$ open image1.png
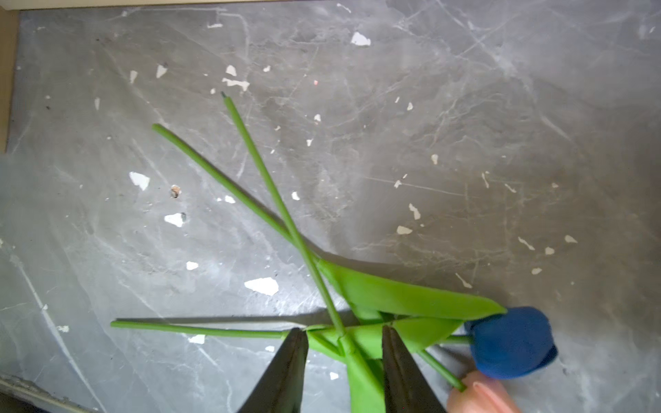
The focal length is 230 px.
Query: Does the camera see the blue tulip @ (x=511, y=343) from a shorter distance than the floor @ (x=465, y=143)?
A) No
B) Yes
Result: B
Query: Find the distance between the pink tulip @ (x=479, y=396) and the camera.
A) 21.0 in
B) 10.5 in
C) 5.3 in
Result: C
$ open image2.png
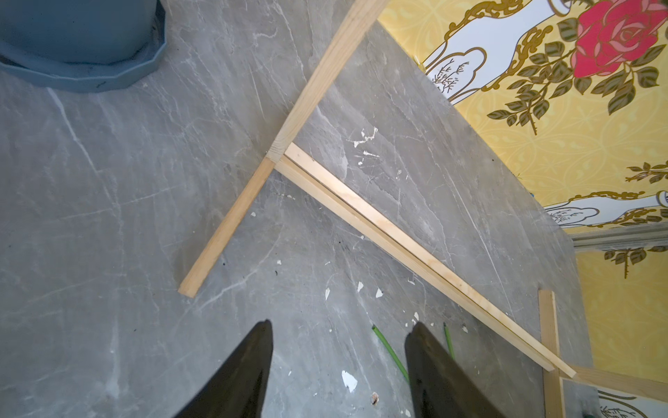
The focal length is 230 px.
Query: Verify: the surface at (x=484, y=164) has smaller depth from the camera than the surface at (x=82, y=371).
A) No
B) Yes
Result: A
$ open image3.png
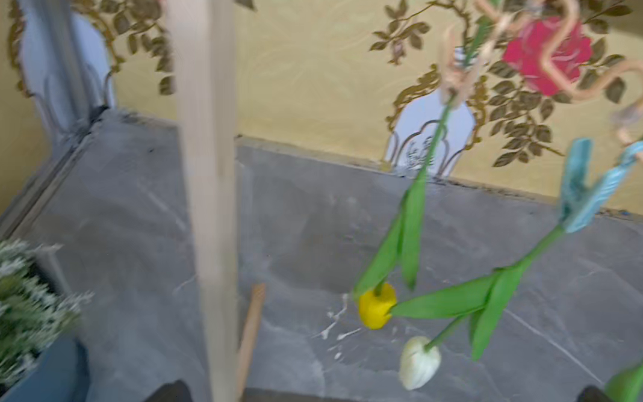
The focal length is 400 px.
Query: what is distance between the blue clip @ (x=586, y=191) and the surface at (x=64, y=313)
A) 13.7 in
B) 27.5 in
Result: A
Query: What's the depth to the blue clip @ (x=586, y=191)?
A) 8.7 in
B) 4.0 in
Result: A
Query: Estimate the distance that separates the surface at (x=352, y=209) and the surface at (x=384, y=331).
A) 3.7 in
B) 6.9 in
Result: B
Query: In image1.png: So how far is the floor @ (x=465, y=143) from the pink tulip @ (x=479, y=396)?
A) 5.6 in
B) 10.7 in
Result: A
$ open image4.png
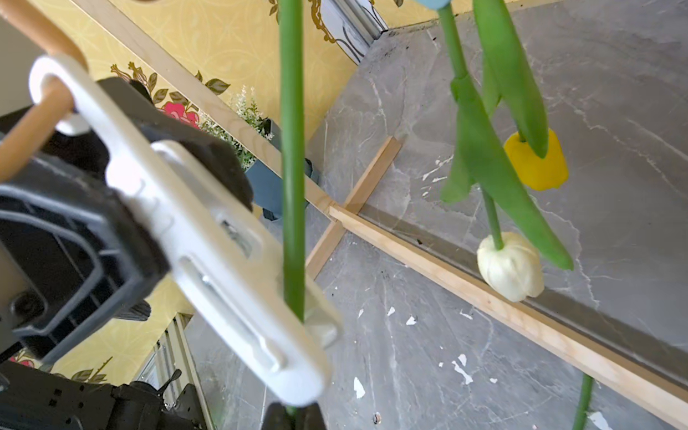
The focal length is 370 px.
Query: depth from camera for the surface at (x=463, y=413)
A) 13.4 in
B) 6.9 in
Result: A
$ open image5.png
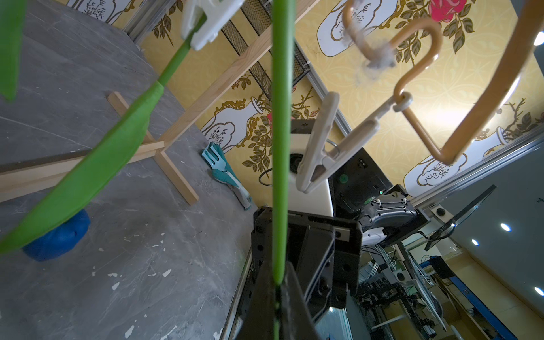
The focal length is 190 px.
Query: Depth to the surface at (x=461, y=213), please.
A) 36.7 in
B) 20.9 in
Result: B
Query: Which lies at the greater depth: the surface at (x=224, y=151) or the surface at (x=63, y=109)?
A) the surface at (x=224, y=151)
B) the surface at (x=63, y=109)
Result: A
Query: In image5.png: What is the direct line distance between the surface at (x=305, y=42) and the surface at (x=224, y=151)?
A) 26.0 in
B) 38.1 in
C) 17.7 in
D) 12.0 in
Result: C
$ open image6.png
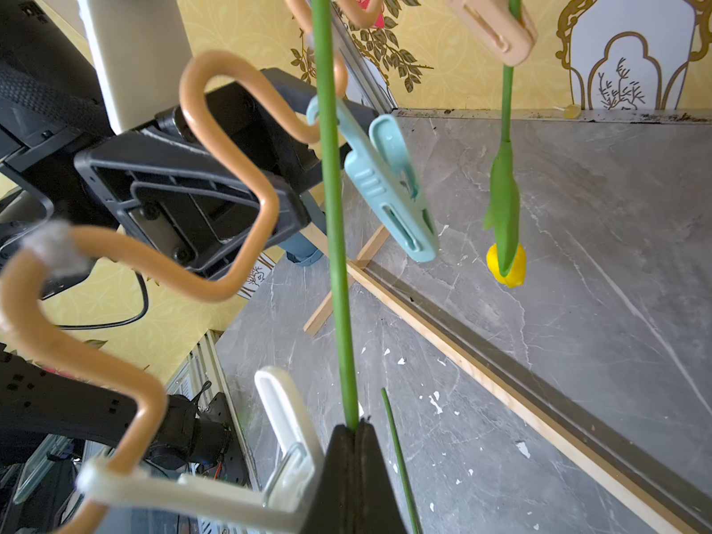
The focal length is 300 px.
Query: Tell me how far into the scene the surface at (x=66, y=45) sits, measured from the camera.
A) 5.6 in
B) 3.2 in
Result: A
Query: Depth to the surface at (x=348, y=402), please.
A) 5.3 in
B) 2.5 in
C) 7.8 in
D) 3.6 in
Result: D
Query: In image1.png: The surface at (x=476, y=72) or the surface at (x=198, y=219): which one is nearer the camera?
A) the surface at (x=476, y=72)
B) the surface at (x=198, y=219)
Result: A
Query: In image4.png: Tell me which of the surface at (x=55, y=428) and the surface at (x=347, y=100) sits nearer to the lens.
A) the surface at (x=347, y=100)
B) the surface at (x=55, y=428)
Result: B
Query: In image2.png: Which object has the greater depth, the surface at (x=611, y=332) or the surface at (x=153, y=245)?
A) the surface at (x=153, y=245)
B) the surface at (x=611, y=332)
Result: B
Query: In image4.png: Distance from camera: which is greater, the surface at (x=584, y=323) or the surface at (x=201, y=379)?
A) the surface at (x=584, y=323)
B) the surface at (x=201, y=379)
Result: B
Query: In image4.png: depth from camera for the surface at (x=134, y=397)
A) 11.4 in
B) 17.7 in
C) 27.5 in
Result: B
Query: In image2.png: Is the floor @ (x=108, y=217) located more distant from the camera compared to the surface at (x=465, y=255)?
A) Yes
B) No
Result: B
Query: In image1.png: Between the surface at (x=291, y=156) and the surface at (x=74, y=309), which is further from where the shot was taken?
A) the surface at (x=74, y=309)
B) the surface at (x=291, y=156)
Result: A
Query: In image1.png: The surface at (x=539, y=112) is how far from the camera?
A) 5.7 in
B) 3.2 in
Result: A
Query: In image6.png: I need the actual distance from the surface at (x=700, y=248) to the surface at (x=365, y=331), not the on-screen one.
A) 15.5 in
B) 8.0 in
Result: A
